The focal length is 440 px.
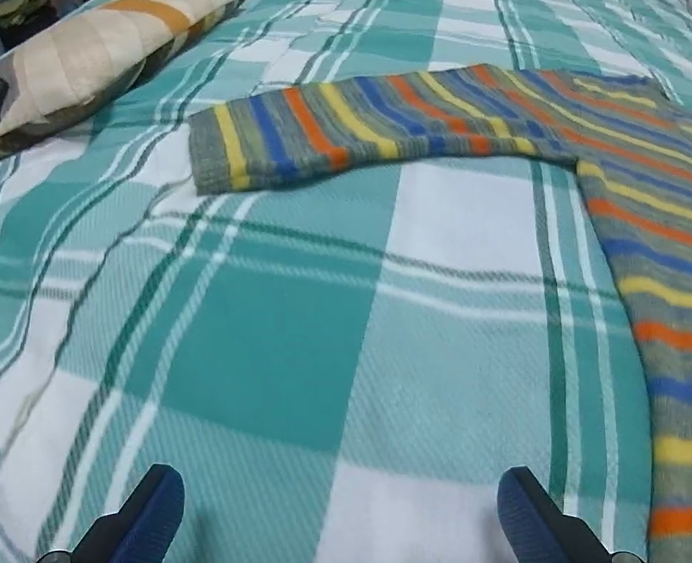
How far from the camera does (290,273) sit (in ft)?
0.647

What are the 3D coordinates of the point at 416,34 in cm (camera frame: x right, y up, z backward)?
(7.2, 26.1, -41.3)

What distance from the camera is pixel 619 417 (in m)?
0.146

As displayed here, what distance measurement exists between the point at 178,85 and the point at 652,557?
435 mm

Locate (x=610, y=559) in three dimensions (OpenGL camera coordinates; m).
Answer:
(0.053, -0.052, -0.063)

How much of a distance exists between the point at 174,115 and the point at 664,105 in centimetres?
44.0

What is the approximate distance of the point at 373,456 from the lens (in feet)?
0.473

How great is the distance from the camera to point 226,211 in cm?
22.6

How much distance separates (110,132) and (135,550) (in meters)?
0.338

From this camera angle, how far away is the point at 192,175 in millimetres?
252

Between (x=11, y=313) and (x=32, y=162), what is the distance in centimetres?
19.1

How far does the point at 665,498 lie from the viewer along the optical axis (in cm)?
11.9

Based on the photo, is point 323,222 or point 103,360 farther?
point 323,222

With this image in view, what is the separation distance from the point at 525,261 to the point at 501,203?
0.141ft

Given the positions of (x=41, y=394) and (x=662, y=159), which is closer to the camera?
(x=41, y=394)

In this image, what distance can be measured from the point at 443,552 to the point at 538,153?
0.768ft

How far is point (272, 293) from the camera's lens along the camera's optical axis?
0.190 meters

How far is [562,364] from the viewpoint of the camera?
164mm

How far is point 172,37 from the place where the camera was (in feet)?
1.302

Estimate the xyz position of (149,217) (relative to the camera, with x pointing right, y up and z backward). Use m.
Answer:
(-0.107, 0.038, -0.227)

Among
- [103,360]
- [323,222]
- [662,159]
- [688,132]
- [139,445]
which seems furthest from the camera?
[688,132]

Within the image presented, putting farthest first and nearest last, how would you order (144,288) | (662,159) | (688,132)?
(688,132), (662,159), (144,288)

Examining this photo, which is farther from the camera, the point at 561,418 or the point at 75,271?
the point at 75,271
